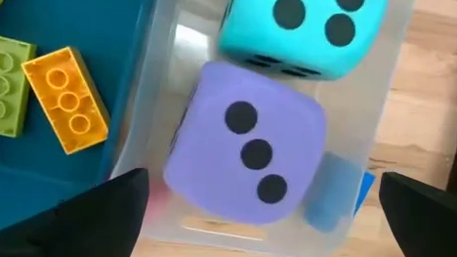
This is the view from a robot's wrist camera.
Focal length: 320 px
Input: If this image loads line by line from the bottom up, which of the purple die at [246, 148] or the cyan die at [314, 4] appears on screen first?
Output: the purple die
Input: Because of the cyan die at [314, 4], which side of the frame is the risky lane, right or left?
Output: right
